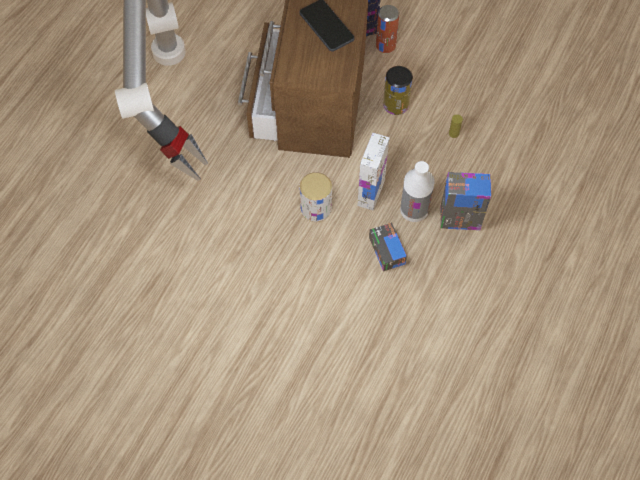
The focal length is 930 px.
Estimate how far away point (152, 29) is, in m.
2.304
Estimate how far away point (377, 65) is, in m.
2.427
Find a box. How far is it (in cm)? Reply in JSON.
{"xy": [387, 247], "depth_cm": 213.7}
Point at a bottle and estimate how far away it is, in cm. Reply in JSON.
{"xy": [417, 193], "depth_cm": 209.6}
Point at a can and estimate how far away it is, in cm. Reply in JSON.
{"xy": [387, 28], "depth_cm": 235.3}
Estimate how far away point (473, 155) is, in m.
2.299
